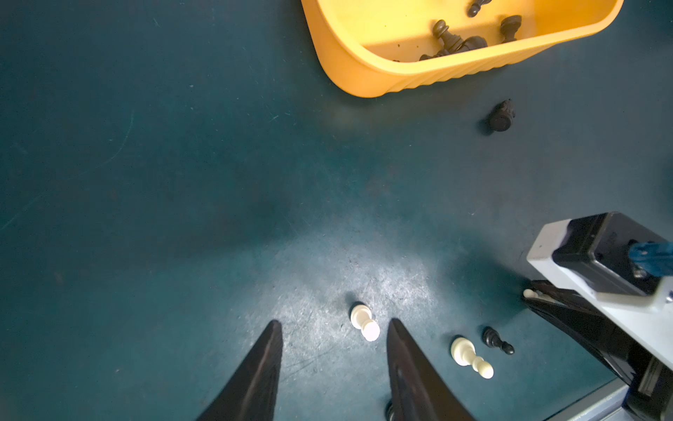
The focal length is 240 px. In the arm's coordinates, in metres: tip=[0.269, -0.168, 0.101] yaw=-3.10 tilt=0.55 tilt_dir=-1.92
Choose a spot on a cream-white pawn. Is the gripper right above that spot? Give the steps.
Cream-white pawn: pixel (363, 320)
Spot straight below the gripper: (307, 279)
Error right in the image ≈ 0.041 m
Error up in the image ≈ -0.029 m
Image right, in the arm's axes = (cos(yaw), sin(yaw)) = (cos(-3.10), sin(-3.10)) = (-0.999, -0.042)
Image up, in the arm's axes = (-sin(yaw), cos(yaw)) = (0.042, -0.999)
Move = error right · image right + error up · image up = 0.041 · (-0.999, -0.042) + (-0.029) · (0.042, -0.999) = (-0.042, 0.027) m
Goal = tip + move = (0.269, -0.168) + (-0.042, 0.027) = (0.227, -0.141) m
Distance to move = √((-0.042)² + 0.027²) = 0.050 m
Lined up (within 0.02 m)? 0.050 ≥ 0.02, so no
